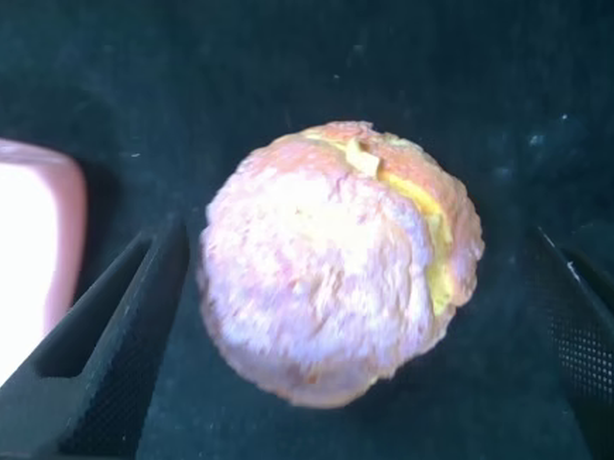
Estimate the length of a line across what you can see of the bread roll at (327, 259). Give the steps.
True size: about 6.2 cm
Edge pixels: (228, 180), (435, 344)
Size in the image = sqrt((435 - 228)^2 + (344 - 180)^2) = 264 px
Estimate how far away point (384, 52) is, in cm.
12.4
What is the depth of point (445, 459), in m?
0.172
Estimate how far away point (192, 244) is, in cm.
14.4
